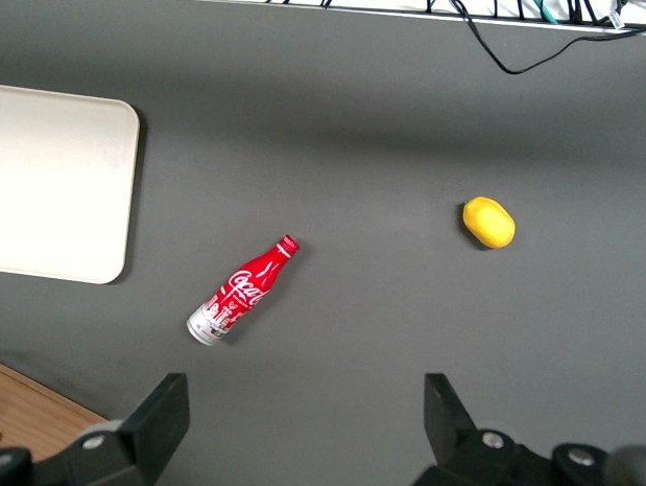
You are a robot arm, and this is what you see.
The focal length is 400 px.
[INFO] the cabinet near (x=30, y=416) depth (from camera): 543 millimetres
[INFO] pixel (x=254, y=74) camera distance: 597 millimetres
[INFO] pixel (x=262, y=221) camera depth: 603 millimetres
